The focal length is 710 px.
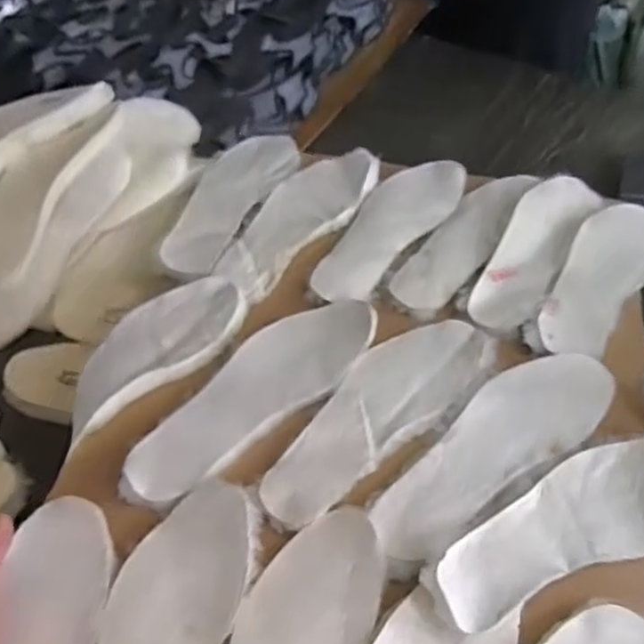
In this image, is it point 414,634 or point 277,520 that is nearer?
point 414,634

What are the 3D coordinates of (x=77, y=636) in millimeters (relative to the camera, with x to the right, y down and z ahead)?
(-177, 229, 519)

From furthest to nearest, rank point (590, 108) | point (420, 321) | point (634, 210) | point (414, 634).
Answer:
point (590, 108)
point (634, 210)
point (420, 321)
point (414, 634)

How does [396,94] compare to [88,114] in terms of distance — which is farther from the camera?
[396,94]

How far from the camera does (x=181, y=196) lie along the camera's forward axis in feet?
2.850

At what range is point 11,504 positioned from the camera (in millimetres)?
661

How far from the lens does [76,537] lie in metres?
0.563

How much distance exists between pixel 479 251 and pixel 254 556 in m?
0.420

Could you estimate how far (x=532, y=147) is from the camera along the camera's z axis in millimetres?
1019

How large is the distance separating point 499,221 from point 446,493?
36.7 centimetres

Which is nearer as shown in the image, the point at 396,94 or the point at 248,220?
the point at 248,220

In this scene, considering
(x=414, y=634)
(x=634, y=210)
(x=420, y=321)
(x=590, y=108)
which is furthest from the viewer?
(x=590, y=108)

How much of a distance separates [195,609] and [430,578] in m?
0.176

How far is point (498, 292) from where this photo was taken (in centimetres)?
74.4

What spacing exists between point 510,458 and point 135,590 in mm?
323

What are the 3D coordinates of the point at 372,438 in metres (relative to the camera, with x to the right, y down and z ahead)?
(0.045, 0.105, 0.629)

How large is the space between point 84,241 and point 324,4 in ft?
1.962

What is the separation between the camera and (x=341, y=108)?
1091 millimetres

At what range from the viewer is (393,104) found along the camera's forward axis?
1.102m

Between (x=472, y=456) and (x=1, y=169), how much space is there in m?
0.601

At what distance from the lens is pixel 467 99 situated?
1.106m

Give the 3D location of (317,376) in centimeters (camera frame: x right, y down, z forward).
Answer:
(-0.3, 5.1, 66.0)

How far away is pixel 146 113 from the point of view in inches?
38.78
